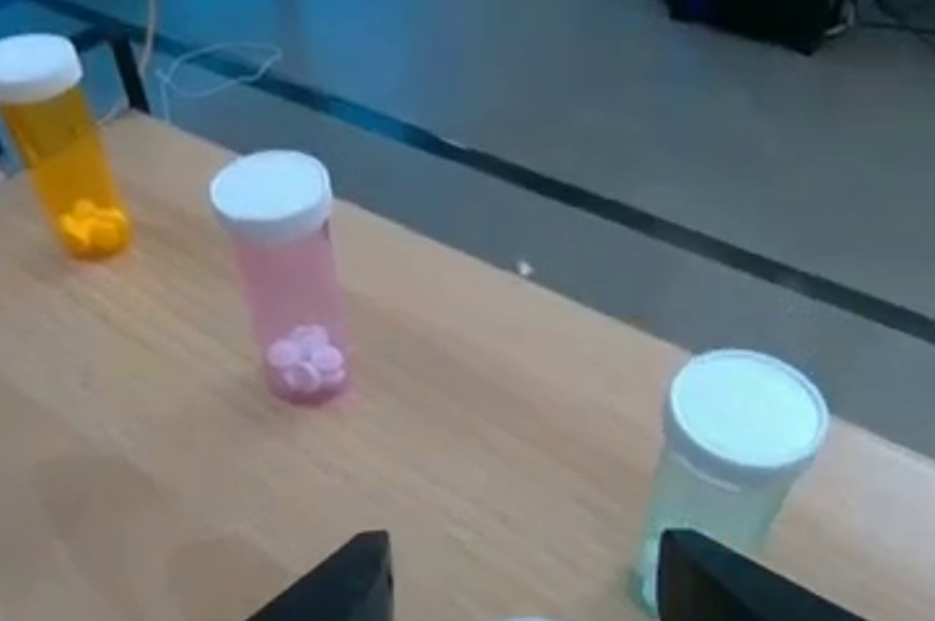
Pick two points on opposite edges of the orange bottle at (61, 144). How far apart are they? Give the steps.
Physical span ≈ 2.4 cm
Opposite edges: (23, 164), (97, 126)
Apparent span = √((97 − 23)² + (164 − 126)²) = 83 px
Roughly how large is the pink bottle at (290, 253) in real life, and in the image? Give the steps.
Physical span ≈ 6.6 cm
Opposite edges: (257, 150), (335, 394)
Apparent span = √((335 − 257)² + (394 − 150)²) = 256 px
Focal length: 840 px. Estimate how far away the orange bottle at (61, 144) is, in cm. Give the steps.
Depth = focal length × physical span / apparent span = 840 × 2.4 / 83 = 24.3 cm
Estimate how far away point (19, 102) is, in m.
0.22
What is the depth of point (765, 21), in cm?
241.3
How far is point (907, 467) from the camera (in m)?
0.21
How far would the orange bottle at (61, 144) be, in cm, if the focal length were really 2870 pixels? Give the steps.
Depth = focal length × physical span / apparent span = 2870 × 2.4 / 83 = 83.0 cm
